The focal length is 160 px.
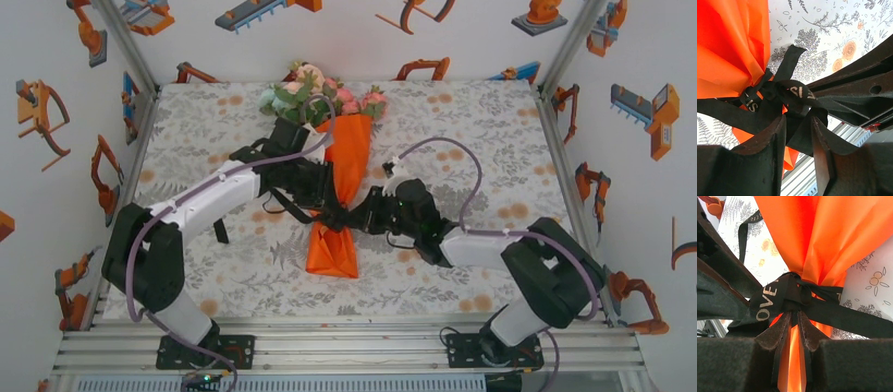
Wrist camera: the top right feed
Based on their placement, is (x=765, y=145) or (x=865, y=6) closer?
(x=765, y=145)

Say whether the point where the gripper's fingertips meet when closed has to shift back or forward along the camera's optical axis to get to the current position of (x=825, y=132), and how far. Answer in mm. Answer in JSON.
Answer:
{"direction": "back", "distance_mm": 51}

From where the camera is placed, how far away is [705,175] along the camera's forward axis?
3.1cm

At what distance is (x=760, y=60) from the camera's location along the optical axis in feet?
0.570

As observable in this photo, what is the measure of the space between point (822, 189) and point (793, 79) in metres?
0.202

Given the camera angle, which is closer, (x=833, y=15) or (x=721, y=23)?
(x=721, y=23)

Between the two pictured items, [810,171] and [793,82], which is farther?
[810,171]

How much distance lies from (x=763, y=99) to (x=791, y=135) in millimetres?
49

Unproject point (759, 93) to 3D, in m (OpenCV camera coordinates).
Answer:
(-0.038, -0.005, 0.172)

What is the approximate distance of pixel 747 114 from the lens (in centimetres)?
16.5

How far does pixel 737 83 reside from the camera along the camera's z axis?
14.9 centimetres

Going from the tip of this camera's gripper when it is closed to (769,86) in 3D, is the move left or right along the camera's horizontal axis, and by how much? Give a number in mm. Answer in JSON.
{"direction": "left", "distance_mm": 31}

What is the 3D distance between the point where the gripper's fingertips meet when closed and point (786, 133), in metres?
0.020

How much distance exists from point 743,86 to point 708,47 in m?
0.046

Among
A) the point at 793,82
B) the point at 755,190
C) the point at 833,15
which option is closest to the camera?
the point at 755,190

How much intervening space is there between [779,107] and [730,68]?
0.063m

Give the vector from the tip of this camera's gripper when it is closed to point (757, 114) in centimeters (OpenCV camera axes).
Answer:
(-4.1, -0.2, 1.5)

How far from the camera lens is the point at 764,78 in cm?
17.7

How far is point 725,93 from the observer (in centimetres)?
15.0

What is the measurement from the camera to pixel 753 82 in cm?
16.8

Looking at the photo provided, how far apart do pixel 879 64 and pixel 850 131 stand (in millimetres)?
322

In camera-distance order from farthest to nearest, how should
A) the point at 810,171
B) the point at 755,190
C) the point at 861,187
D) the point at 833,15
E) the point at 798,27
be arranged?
the point at 810,171 → the point at 833,15 → the point at 798,27 → the point at 755,190 → the point at 861,187

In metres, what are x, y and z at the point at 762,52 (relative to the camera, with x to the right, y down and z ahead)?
(-0.034, -0.048, 0.169)

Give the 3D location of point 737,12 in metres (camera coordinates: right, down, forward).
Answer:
(-0.045, -0.067, 0.125)

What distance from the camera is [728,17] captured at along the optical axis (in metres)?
0.119

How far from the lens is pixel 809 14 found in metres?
0.243

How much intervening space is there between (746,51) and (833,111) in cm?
10.6
